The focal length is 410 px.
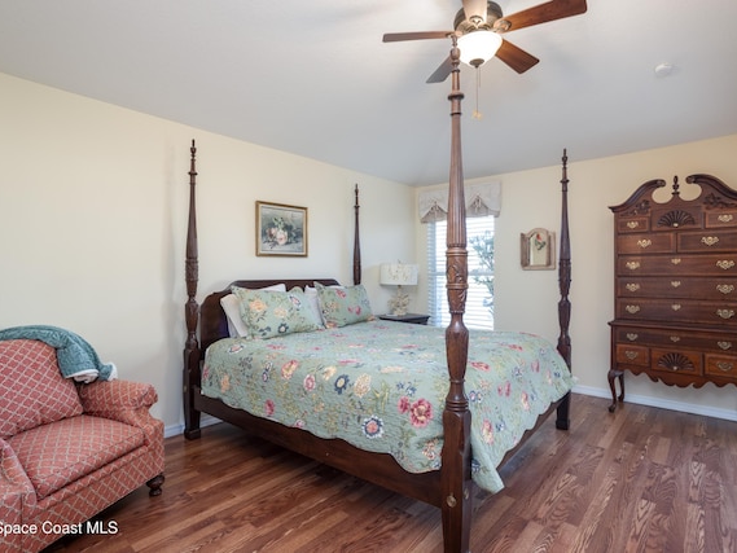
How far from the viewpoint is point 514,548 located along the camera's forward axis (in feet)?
6.16

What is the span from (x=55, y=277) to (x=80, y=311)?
0.27 m

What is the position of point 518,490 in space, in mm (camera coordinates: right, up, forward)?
(863, -1232, 2380)

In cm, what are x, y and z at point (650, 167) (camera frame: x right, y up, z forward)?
(260, 100, 384)

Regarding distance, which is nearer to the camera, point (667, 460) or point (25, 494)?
point (25, 494)

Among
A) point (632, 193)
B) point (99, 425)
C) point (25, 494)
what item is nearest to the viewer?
point (25, 494)

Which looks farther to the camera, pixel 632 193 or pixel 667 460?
pixel 632 193

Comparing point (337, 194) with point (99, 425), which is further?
point (337, 194)

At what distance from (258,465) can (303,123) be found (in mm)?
2597

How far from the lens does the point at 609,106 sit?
10.2 feet

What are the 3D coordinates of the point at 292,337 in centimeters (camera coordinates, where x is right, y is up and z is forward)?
(-58, -46, 304)

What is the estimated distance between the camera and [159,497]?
2.21 m

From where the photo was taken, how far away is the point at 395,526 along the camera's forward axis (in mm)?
2027

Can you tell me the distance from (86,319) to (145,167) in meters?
1.16

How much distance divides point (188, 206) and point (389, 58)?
186cm

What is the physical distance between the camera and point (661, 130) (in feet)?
11.3

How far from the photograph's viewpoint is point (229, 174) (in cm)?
347

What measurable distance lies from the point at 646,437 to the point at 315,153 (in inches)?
144

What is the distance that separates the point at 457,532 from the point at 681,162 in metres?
3.75

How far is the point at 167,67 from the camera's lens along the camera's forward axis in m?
2.45

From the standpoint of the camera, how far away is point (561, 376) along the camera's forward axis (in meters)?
2.99

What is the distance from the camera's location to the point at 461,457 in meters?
1.72

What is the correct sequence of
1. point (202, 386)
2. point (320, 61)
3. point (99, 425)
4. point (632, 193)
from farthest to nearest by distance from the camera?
1. point (632, 193)
2. point (202, 386)
3. point (320, 61)
4. point (99, 425)
